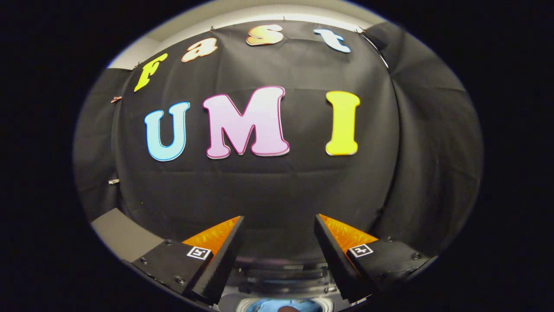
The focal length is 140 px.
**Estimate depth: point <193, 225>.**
Estimated at 64.3 cm.

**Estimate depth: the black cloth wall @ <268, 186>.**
Estimated at 61.4 cm.

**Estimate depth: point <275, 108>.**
Estimated at 54.3 cm.

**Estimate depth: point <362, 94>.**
Estimated at 53.2 cm.

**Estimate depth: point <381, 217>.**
Estimated at 66.0 cm.

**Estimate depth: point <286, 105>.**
Estimated at 54.2 cm.

